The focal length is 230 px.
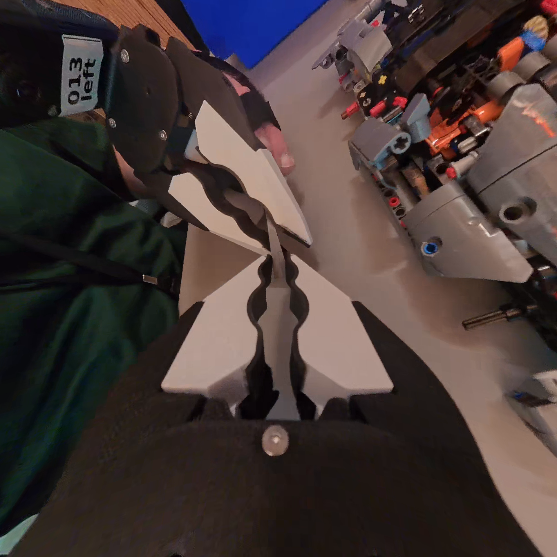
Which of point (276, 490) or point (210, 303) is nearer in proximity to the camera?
point (276, 490)

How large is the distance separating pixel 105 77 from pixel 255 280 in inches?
6.22

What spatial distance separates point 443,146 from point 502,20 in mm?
57

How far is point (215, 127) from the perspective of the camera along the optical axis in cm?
13.6

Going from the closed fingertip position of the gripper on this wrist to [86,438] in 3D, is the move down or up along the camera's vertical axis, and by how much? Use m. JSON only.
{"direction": "down", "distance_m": 0.051}

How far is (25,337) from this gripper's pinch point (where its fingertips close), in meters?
0.212

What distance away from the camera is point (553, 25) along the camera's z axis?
0.346 ft

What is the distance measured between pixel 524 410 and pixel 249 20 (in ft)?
1.215

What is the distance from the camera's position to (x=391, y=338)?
79 mm

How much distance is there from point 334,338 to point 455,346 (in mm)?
85

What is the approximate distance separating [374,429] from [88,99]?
21.2 cm

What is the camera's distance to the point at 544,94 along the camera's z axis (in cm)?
7.2

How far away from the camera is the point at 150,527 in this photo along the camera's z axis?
0.038m

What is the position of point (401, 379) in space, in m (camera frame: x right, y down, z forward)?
(0.035, 0.028, 0.066)

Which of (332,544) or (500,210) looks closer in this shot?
(332,544)

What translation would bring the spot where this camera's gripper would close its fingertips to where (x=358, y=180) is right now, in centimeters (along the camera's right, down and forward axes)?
(5.8, -5.8, 2.1)

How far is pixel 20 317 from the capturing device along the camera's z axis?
0.184m

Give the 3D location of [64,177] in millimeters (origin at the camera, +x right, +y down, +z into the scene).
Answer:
(-227, -107, 248)

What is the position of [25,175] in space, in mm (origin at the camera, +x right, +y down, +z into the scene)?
(-240, -98, 222)

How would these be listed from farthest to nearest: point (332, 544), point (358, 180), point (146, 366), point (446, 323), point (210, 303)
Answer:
point (358, 180) > point (446, 323) > point (210, 303) > point (146, 366) > point (332, 544)

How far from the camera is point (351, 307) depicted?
0.302 ft

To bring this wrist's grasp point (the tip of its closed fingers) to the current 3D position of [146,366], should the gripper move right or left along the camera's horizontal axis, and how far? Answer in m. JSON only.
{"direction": "left", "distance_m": 0.039}

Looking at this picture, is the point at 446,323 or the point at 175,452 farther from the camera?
the point at 446,323

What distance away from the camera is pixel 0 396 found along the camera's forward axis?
166mm

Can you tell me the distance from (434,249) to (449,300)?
4.1 cm

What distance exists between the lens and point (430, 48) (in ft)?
0.389

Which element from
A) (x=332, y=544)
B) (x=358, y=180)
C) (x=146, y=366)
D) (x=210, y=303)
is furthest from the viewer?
(x=358, y=180)
